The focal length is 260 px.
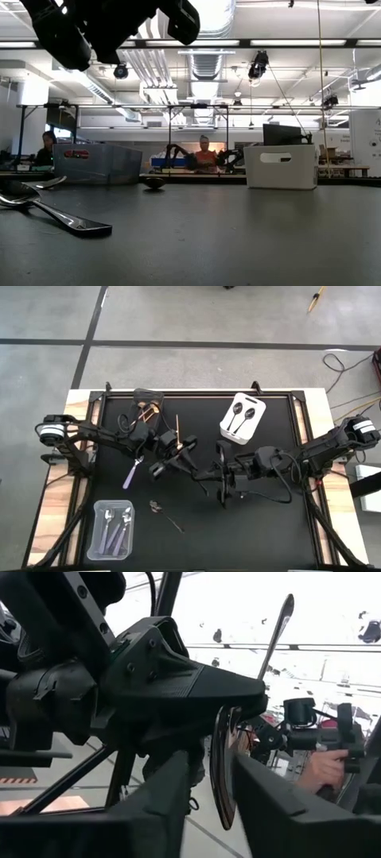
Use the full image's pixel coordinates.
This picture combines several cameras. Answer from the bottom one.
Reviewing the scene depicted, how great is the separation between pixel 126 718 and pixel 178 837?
0.088m

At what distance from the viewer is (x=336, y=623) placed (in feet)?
11.112

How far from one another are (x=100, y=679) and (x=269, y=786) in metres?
0.111

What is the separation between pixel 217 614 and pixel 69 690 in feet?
14.299

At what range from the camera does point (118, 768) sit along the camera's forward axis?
0.601m

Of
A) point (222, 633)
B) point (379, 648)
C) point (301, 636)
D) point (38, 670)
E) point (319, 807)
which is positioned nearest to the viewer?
point (319, 807)

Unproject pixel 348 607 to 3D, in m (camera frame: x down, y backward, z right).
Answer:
(-1.368, -3.275, 2.014)

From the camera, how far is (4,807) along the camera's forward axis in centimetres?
53.4

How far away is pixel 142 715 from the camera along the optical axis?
0.147m

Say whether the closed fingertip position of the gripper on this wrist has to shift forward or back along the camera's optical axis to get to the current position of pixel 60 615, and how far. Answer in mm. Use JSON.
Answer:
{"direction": "forward", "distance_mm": 26}

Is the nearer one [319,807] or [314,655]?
[319,807]

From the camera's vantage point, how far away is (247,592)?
3862mm

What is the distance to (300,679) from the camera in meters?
3.837

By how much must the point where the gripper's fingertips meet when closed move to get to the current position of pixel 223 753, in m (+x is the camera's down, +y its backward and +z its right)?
(-0.002, -0.010, 0.007)

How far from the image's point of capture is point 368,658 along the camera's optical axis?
3.330m

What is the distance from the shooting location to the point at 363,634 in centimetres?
325.7

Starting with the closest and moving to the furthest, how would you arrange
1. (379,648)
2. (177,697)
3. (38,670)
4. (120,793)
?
(177,697) < (38,670) < (120,793) < (379,648)

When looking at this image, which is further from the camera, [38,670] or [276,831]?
[38,670]

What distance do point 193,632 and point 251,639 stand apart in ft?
3.512

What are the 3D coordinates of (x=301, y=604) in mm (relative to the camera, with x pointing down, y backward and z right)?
(-1524, -3546, 1534)

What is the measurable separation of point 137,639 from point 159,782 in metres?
0.103

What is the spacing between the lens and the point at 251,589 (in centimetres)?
383.6

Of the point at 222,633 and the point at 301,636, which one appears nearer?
the point at 301,636

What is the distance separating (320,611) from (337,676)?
907mm

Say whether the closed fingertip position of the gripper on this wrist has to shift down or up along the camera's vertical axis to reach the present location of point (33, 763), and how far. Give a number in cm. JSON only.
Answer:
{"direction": "down", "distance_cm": 13.7}

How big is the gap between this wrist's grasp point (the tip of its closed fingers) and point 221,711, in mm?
28

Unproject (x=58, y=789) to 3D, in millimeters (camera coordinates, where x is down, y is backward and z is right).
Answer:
(148, -504, -262)
